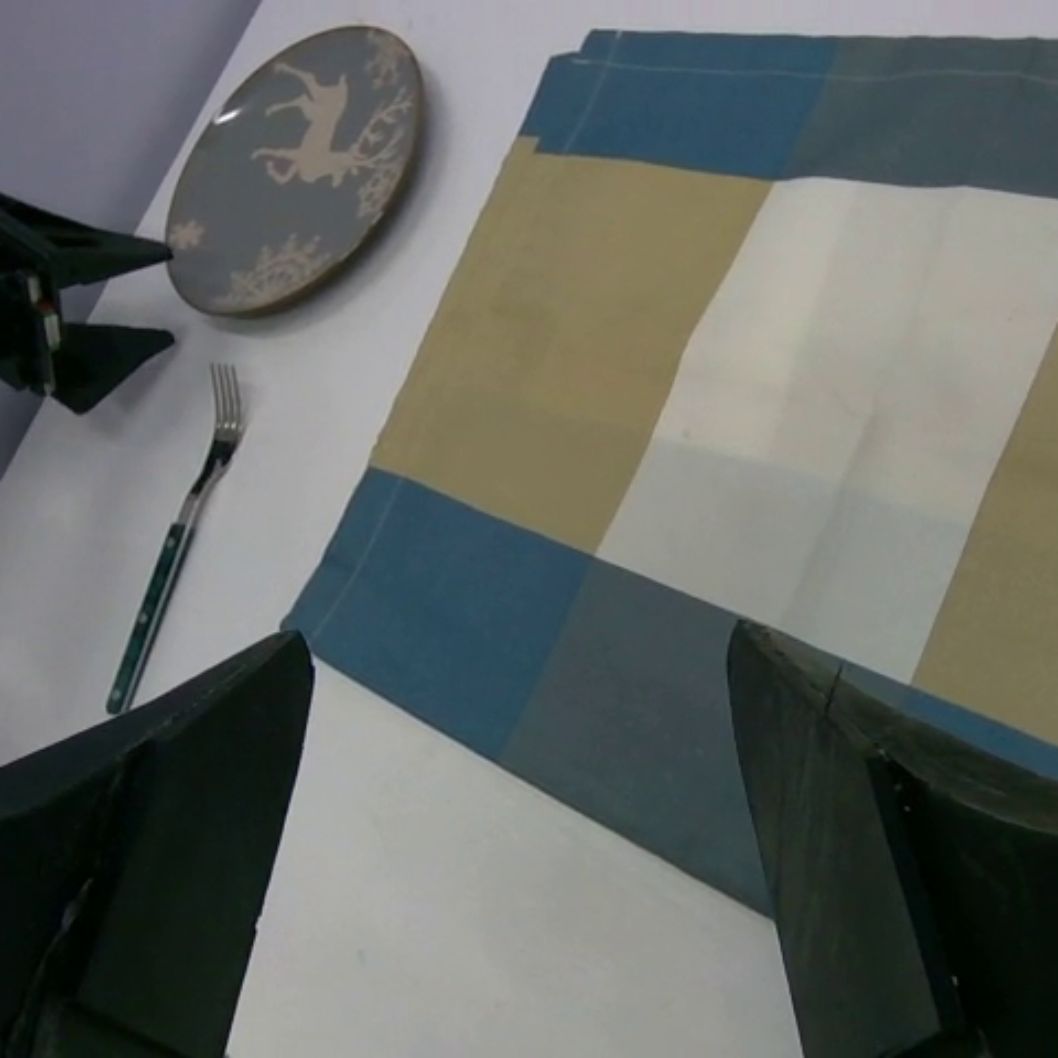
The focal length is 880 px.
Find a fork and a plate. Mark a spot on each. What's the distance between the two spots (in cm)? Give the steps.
Fork: at (168, 563), depth: about 50.9 cm
Plate: at (298, 166), depth: about 57.1 cm
Gap in the image plane: about 26.6 cm
Depth gap = 57.1 - 50.9 = 6.2 cm
Straight-line distance = sqrt(gap in the image plane^2 + depth gap^2) = sqrt(26.6^2 + 6.2^2) = 27.3 cm
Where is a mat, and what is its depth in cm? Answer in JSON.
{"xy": [834, 375], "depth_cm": 35.2}
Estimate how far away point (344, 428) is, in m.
0.48
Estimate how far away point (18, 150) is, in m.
0.60
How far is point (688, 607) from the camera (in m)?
0.35
